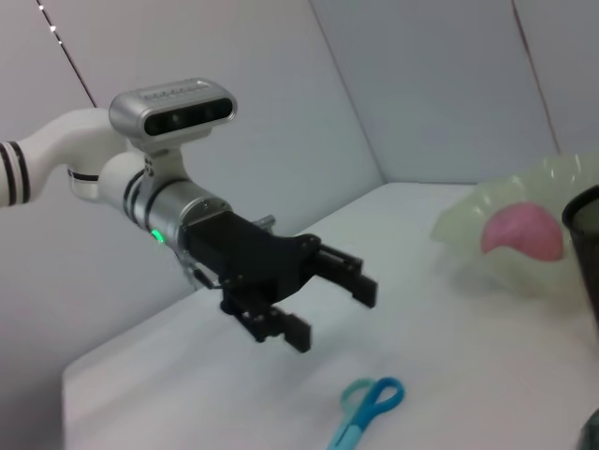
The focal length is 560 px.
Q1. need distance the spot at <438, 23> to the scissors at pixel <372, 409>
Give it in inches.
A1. ~19.3 in

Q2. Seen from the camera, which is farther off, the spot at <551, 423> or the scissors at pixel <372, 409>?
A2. The scissors at pixel <372, 409> lies farther out.

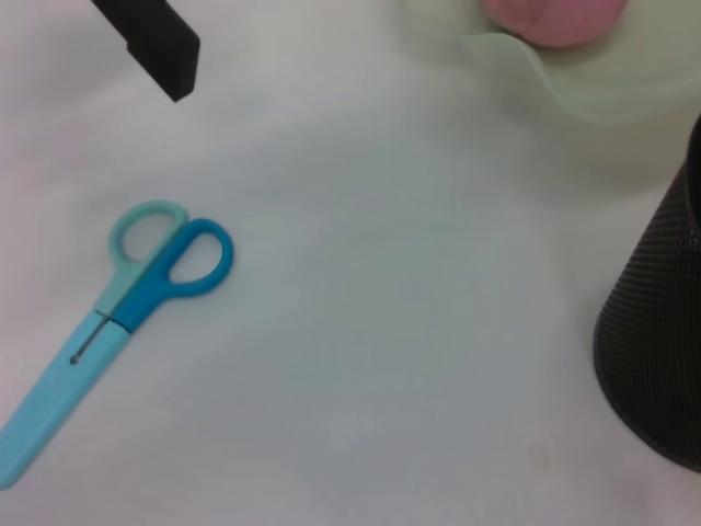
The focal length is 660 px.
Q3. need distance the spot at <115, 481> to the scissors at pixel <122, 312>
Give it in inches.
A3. ~2.4 in

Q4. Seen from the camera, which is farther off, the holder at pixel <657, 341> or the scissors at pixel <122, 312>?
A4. The scissors lies farther out.

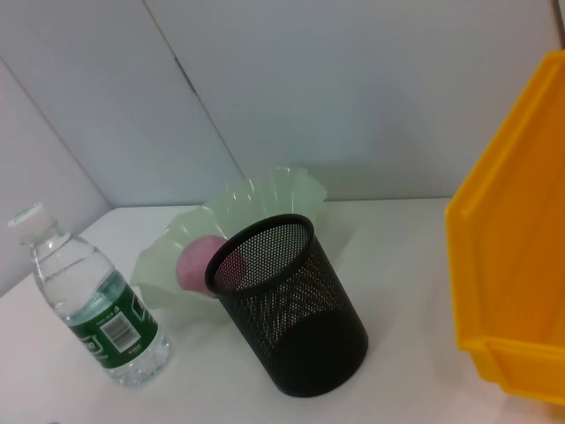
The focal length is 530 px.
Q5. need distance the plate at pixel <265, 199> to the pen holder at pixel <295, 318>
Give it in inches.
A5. ~10.7 in

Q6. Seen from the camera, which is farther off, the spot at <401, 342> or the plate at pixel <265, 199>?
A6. The plate at pixel <265, 199> lies farther out.

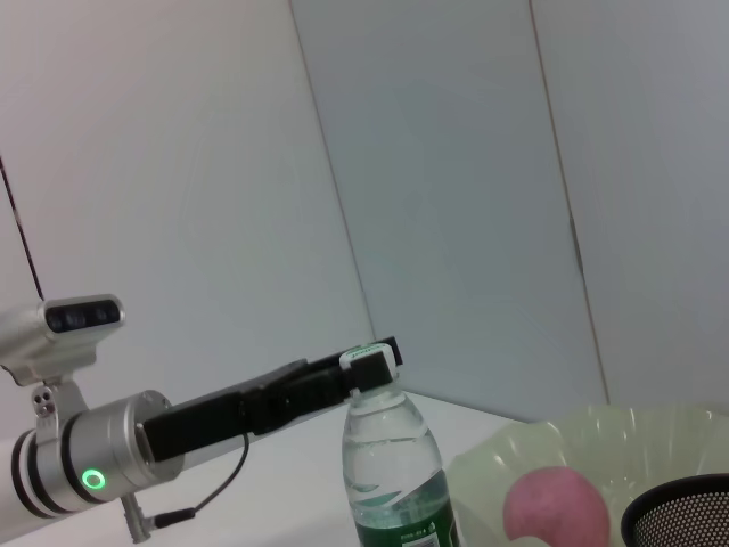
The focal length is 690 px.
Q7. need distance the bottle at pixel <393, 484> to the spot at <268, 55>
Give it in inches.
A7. ~25.7 in

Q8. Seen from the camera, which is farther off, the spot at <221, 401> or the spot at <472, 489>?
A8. The spot at <472, 489> lies farther out.

